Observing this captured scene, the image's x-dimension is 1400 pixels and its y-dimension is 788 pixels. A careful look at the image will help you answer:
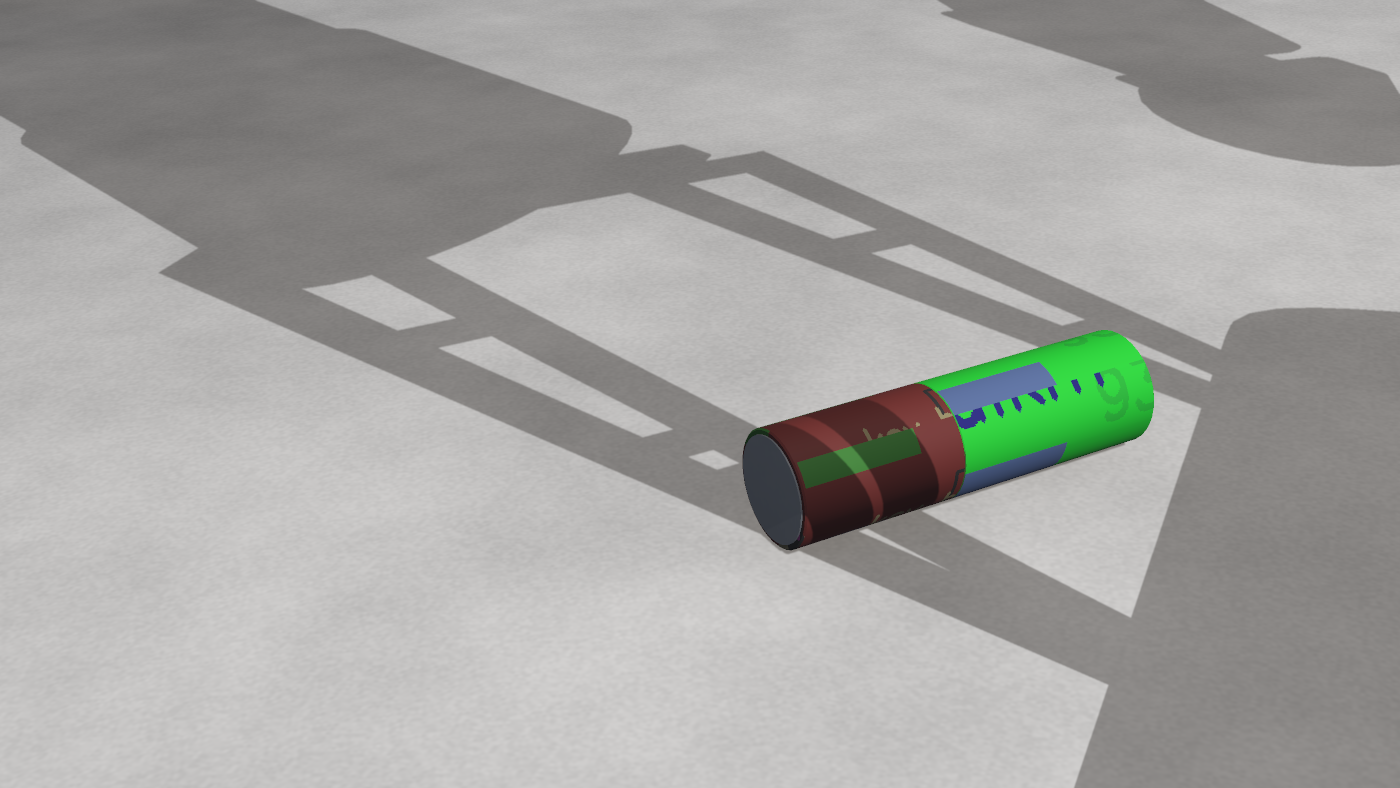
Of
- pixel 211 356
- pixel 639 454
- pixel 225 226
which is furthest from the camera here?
pixel 225 226

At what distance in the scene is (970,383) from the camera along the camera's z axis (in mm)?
189

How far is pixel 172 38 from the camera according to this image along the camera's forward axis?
420 millimetres

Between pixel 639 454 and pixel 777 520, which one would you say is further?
pixel 639 454

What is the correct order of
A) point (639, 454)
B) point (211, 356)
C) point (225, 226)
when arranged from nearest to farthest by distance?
1. point (639, 454)
2. point (211, 356)
3. point (225, 226)

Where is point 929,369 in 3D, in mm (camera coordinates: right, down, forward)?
(32, -3, 226)

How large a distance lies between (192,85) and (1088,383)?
0.256 m

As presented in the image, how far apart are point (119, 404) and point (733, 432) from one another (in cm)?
8.6

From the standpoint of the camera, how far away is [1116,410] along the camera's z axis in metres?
0.194

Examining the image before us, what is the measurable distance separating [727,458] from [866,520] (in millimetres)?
27

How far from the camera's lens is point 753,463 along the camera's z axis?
185mm

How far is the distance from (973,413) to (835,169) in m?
0.127

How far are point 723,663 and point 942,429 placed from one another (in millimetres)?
39

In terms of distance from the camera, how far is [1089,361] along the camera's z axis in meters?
0.195

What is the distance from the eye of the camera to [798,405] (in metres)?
0.217

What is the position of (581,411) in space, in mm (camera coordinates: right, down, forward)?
(-16, 2, 218)

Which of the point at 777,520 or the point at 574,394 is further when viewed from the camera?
the point at 574,394

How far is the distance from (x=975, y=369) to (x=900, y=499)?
2.0 cm

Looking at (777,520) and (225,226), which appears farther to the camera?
(225,226)

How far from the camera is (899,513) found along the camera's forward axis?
0.186 m

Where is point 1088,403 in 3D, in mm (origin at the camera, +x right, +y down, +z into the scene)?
(46, 1, 193)

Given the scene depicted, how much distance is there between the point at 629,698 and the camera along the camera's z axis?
0.529 feet

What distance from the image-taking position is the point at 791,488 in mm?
178
